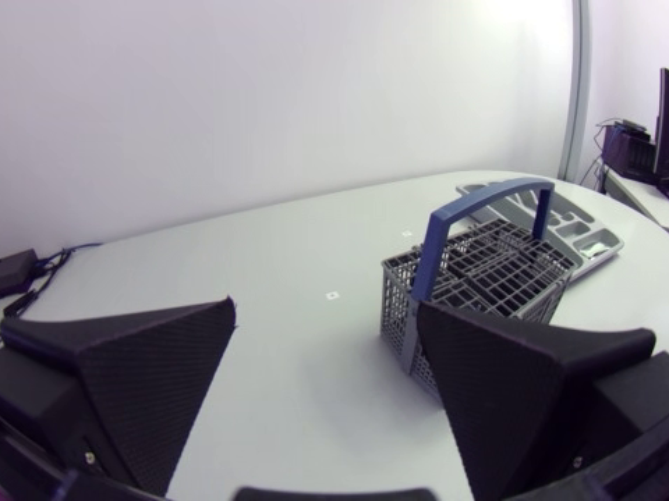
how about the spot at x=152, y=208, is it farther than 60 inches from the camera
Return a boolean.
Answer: False
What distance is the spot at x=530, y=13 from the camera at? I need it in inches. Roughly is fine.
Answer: 30 inches
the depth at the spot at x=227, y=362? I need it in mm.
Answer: 376 millimetres
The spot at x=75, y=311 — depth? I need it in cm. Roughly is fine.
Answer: 44 centimetres
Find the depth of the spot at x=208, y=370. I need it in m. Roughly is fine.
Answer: 0.08 metres
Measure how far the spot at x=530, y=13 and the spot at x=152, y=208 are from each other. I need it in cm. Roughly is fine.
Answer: 141 centimetres
